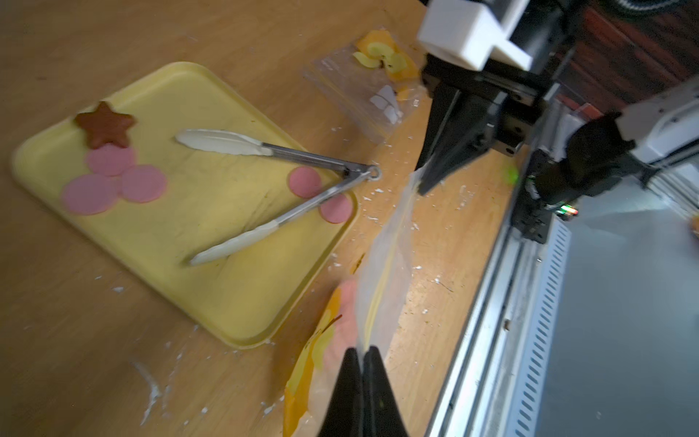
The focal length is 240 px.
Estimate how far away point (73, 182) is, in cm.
25.3
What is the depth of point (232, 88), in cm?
35.3
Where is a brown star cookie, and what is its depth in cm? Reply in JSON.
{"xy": [104, 124], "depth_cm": 26.9}
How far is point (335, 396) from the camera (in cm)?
6.7
